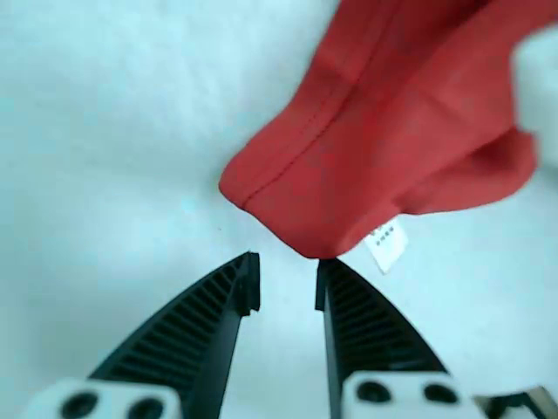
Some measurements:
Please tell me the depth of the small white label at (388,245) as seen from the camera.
17.3 centimetres
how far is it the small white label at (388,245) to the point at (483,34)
8.7 centimetres
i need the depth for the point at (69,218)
16.6 centimetres
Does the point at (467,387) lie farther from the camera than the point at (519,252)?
yes
